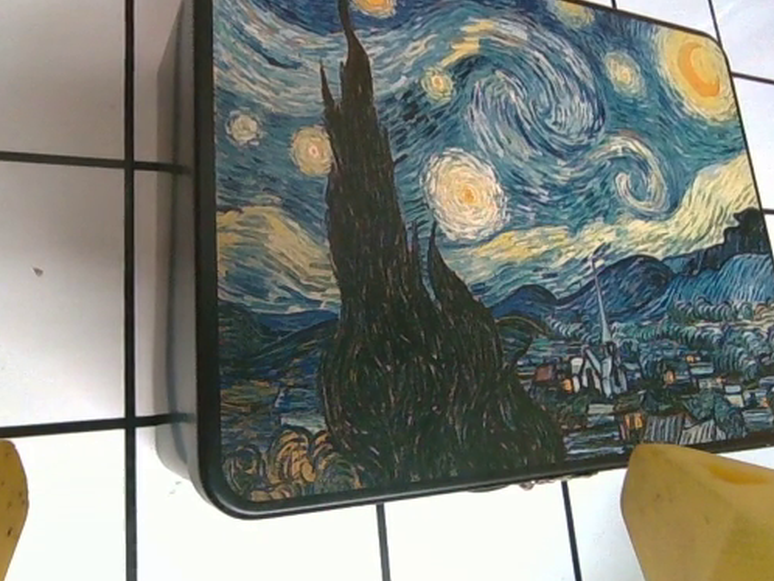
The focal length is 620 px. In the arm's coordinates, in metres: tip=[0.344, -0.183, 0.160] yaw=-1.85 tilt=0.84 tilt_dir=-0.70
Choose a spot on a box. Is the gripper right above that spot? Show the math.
Box: at (471, 261)
Going straight down, the gripper lands at: (213, 455)
Gap right in the picture ≈ 0.079 m
Gap up in the picture ≈ 0.057 m
Picture right, in the arm's axes = (cos(yaw), sin(yaw)) = (cos(-1.85), sin(-1.85)) = (-0.276, -0.961)
Picture up, in the arm's axes = (-sin(yaw), cos(yaw)) = (0.961, -0.276)
Move = gap right × picture right + gap up × picture up = 0.079 × (-0.276, -0.961) + 0.057 × (0.961, -0.276) = (0.033, -0.092) m
Goal = tip + move = (0.344, -0.183) + (0.033, -0.092) = (0.377, -0.275) m
Distance to move = √(0.033² + (-0.092)²) = 0.098 m
Lined up (within 0.02 m)? 0.098 ≥ 0.02, so no
